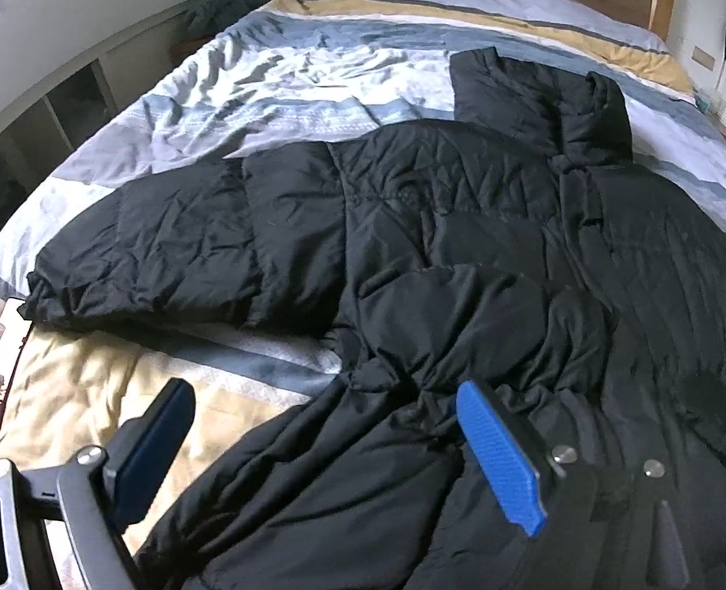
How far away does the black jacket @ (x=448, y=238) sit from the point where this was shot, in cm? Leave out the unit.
27.6
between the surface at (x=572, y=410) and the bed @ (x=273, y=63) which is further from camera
bed @ (x=273, y=63)
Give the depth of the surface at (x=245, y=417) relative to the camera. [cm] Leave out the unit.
23.3
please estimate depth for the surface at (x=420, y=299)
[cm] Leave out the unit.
22.8
